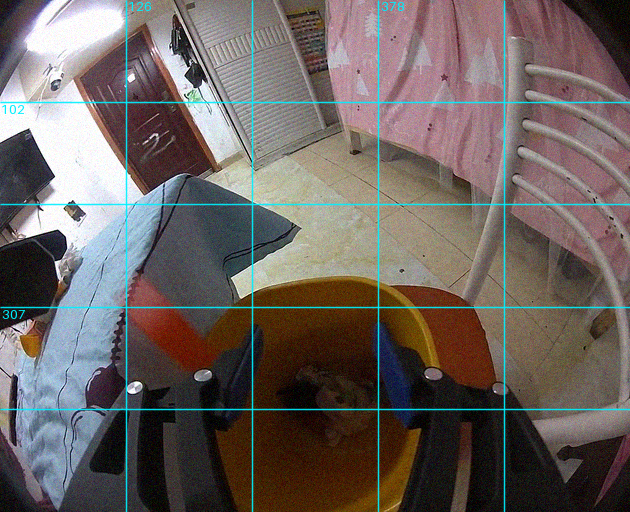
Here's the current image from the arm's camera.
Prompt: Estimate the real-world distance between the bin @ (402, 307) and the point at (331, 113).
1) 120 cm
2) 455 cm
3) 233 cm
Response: 3)

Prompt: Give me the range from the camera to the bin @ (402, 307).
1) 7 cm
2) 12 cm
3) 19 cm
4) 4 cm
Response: 3)

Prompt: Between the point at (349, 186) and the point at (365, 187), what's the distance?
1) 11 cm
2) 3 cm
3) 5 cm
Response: 1)

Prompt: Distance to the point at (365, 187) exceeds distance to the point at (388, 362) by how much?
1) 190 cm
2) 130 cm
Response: 2)

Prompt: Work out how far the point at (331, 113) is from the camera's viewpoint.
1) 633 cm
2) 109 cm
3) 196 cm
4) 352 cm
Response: 3)

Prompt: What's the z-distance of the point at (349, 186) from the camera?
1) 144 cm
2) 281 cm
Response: 1)

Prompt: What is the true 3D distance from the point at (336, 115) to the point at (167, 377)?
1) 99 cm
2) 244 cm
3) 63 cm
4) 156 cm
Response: 2)

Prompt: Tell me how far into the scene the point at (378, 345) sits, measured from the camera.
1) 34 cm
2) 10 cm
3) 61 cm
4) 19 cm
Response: 2)

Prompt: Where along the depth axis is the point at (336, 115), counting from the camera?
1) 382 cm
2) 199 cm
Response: 2)

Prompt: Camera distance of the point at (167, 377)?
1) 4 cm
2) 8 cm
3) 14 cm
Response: 3)

